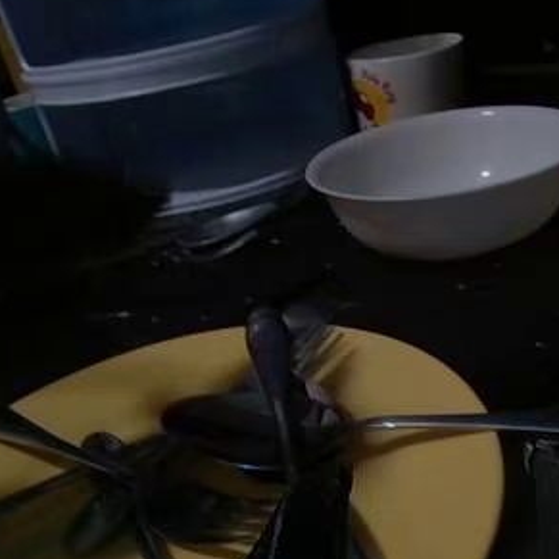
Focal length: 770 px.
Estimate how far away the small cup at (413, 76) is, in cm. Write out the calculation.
Actual size ≈ 7.6 cm
Endpoints: (354, 89), (461, 67)
Apparent size = √((461 − 354)² + (89 − 67)²) = 109 px
Depth = focal length × actual size / apparent size = 770 × 7.6 / 109 = 53.7 cm
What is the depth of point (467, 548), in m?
0.203
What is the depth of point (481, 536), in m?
0.206
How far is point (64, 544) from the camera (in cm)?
25.3
